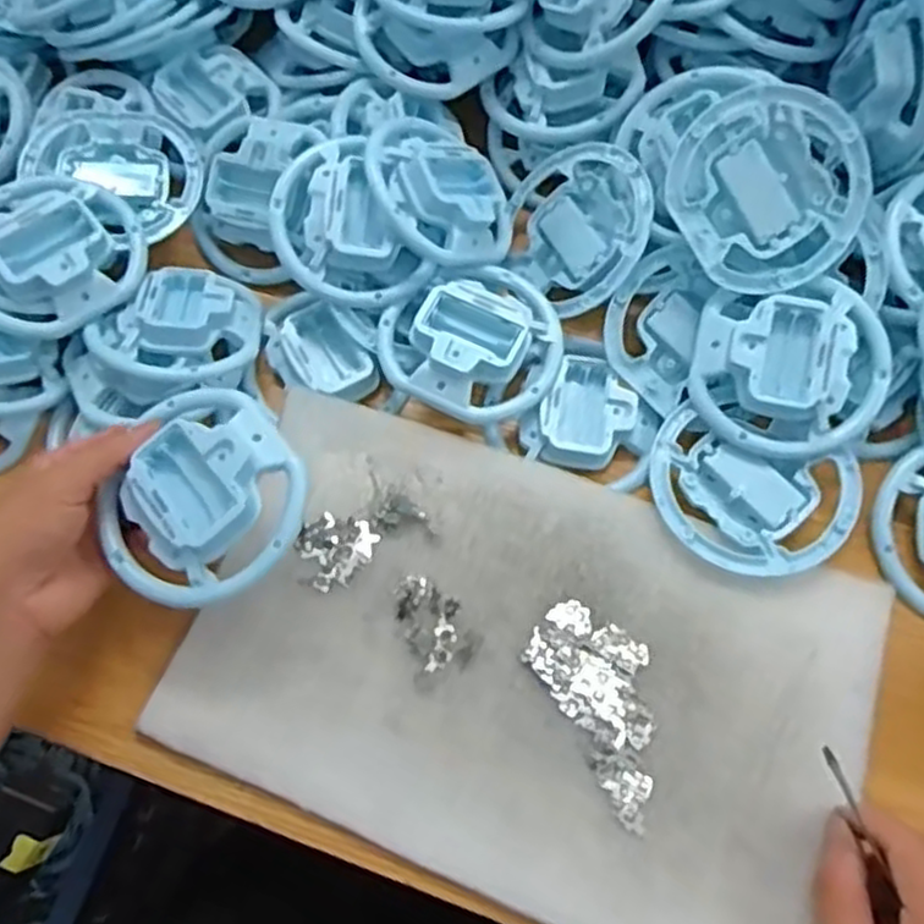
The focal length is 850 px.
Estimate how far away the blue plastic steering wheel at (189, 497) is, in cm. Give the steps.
Edges: (202, 387), (202, 607)
True span ≈ 10.3 cm
Span in pixels = 607 − 387 = 220 px
Distance = focal length × true span ÷ span in pixels = 850 × 10.3 ÷ 220 = 39.8 cm
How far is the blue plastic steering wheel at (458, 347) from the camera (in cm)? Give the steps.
Edges: (376, 347), (564, 347)
True span ≈ 10.7 cm
Span in pixels = 564 − 376 = 188 px
Distance = focal length × true span ÷ span in pixels = 850 × 10.7 ÷ 188 = 48.4 cm
